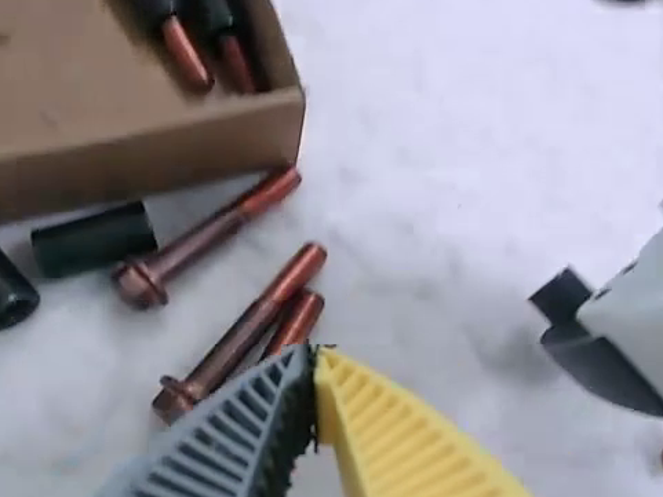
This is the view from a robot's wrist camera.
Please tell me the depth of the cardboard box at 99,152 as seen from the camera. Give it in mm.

The depth is 193 mm.

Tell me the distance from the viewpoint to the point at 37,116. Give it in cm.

The point at 37,116 sits about 22.1 cm away.

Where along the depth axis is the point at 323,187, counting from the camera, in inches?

Estimated at 10.3 in.

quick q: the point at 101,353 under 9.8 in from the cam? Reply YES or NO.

YES

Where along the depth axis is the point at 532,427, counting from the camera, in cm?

Maybe 25.5 cm.

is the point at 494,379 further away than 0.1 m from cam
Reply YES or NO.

YES

